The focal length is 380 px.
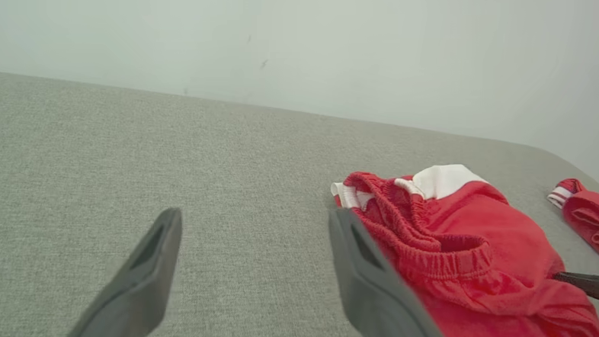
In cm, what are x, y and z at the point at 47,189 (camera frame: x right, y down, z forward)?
(-16.5, 1.3, 22.4)

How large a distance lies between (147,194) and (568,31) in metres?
0.85

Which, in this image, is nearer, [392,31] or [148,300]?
[148,300]

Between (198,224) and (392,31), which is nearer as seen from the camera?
(198,224)

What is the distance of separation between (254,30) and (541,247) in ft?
1.51

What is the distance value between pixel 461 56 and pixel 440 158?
33.7 centimetres

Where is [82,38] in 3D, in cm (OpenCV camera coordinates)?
(-30.5, -18.5, 49.1)

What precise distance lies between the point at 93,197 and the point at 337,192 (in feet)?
0.59

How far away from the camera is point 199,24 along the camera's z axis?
534 mm

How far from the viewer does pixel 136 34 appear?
1.683 feet

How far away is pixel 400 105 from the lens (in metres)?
0.73

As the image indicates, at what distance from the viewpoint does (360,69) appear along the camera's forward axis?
2.176ft

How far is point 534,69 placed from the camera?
0.79m

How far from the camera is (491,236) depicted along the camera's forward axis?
0.896ft

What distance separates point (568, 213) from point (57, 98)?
1.761ft

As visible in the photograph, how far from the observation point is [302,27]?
59.0 centimetres

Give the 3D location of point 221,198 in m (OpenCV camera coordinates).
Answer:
(-0.058, 0.022, 0.269)

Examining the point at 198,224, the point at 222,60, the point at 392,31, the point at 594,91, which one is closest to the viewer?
the point at 198,224

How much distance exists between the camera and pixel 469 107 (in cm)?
79.4

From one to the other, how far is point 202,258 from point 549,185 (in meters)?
0.49

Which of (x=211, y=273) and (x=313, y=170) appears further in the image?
(x=313, y=170)

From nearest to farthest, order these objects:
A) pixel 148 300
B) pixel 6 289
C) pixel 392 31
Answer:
pixel 148 300 → pixel 6 289 → pixel 392 31

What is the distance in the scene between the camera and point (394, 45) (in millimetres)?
660
